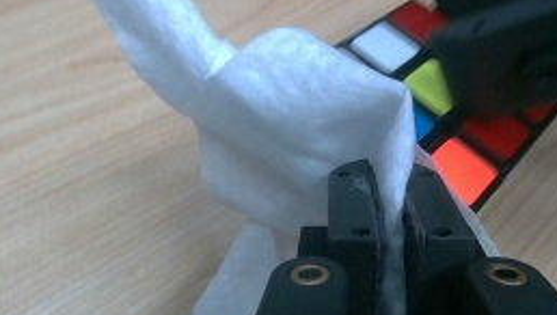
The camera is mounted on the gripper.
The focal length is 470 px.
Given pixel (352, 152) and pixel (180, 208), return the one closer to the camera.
Pixel (352, 152).
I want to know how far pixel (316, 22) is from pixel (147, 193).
111 mm.
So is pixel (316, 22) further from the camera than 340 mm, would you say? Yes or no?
No.
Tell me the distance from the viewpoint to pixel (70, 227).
149 mm.
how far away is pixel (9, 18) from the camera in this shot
198 mm.
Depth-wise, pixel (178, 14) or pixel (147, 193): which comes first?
Pixel (178, 14).
